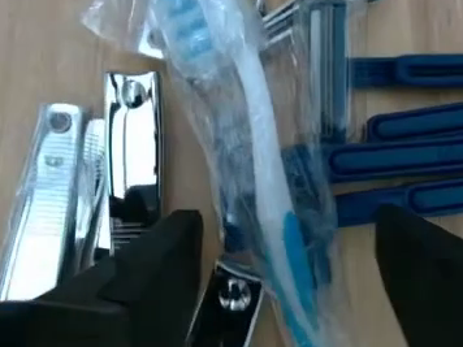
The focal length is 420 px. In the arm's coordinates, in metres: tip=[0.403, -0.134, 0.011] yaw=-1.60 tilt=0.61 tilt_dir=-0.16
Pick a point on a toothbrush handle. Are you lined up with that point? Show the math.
Toothbrush handle: pixel (271, 217)
Where the gripper would land if lowered vertically: (286, 216)
Offset right in the picture ≈ -0.005 m
Offset up in the picture ≈ 0.000 m
Picture right, in the arm's axes = (cos(yaw), sin(yaw)) = (cos(-1.60), sin(-1.60)) = (-0.029, -1.000)
Picture up, in the arm's axes = (-sin(yaw), cos(yaw)) = (1.000, -0.029)
Move = offset right × picture right + offset up × picture up = -0.005 × (-0.029, -1.000) + 0.000 × (1.000, -0.029) = (0.000, 0.005) m
Target = tip + move = (0.403, -0.134) + (0.000, 0.005) = (0.403, -0.129) m
Length of the move = √(0.000² + 0.005²) = 0.005 m
Lined up (within 0.02 m)? 0.005 < 0.02, so yes
